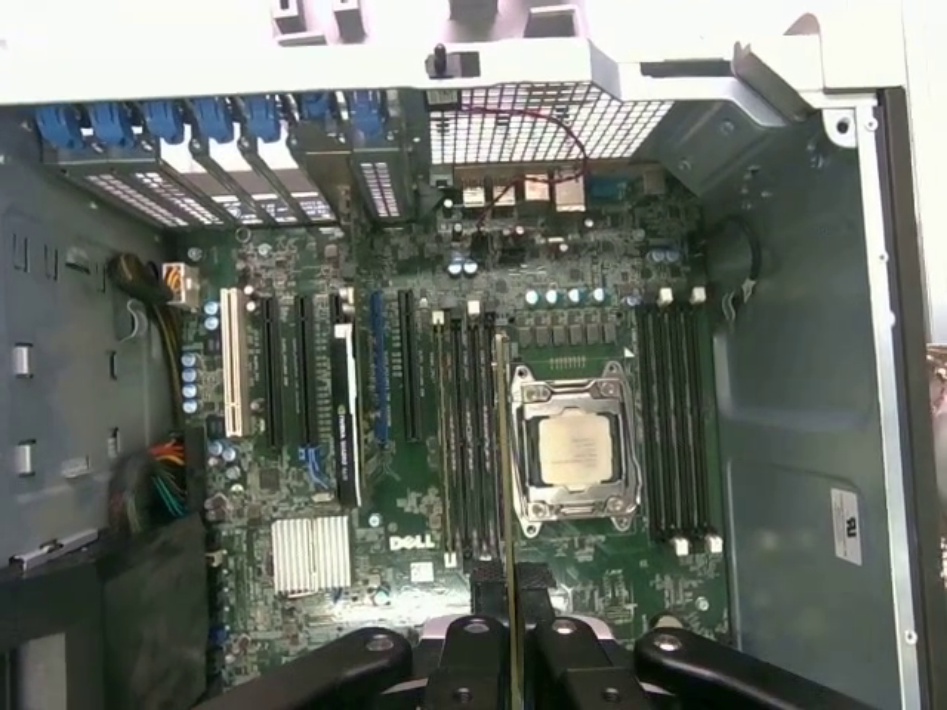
the finned silver heatsink located at (311, 546), width
Give it in mm. Number only.
Answer: 43
How far from the camera would you say the motherboard is? Give it in mm. Number only.
Answer: 352
Estimate the distance between the camera and the finned silver heatsink located at (311, 546). Give it in mm. Number only.
Answer: 339
distance from camera to the CPU socket? Give it in mm. Number only.
Answer: 349
